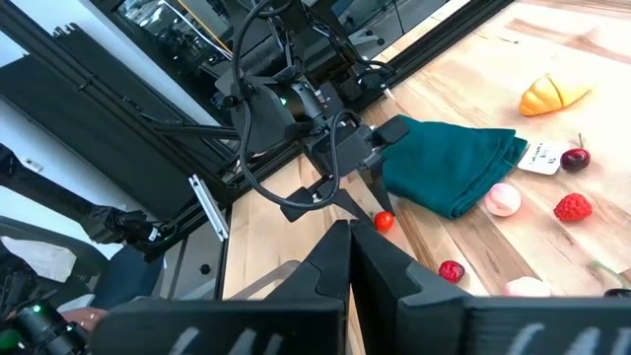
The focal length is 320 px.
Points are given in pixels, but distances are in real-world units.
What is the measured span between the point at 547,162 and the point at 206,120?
3.63 m

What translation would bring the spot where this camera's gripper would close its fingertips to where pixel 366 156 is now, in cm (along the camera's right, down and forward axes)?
(3.8, -4.2, 23.9)

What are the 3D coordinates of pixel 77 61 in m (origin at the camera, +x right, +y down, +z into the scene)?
(-0.417, -0.198, 0.539)

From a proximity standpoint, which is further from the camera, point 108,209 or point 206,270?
point 206,270

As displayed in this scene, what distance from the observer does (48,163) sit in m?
2.50

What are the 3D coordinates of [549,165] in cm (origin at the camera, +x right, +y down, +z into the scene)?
(23.9, -1.3, 33.2)

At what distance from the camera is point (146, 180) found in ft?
9.48

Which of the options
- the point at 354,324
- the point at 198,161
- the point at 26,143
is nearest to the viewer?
the point at 354,324

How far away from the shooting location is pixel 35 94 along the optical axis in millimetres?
2410

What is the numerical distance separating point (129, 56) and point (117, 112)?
120.38 inches

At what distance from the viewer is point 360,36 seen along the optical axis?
3.24 metres

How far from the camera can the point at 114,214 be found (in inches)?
28.33

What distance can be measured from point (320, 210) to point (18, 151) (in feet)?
9.68

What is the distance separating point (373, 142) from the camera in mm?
386

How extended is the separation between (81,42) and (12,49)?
0.46m

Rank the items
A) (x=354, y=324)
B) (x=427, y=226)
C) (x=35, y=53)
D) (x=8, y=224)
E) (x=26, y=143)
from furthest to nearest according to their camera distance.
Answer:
(x=26, y=143) > (x=8, y=224) > (x=35, y=53) > (x=427, y=226) > (x=354, y=324)

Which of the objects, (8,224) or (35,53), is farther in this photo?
(8,224)

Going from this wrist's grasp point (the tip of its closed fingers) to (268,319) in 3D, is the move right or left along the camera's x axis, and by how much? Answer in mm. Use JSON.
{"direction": "left", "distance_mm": 16}

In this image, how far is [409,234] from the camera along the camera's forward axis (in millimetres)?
387

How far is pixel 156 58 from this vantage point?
10.546 ft

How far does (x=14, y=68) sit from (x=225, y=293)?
9.720 ft

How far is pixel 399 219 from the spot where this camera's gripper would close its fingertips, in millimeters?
317

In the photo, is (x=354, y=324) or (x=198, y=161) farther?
(x=198, y=161)

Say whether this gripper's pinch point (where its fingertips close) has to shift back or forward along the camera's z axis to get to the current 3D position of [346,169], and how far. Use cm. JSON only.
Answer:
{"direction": "forward", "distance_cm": 23.8}

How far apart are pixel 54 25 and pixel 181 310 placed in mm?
3714

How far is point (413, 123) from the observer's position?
1.659ft

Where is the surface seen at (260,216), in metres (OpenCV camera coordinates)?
(-0.119, 0.075, 0.625)
